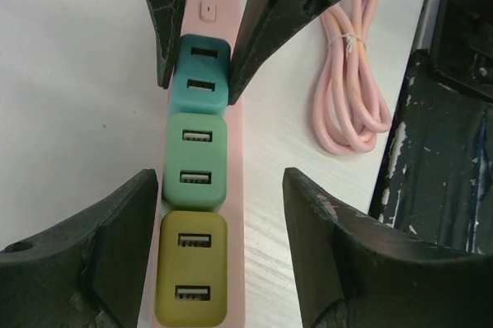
If the items were listed from top to bottom as they appear in the image, would the yellow plug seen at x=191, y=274 come before the pink power strip?
=> no
Cropping away the upper part of the picture bit by bit, which of the pink power strip or the yellow plug is the last to remain?
=> the yellow plug
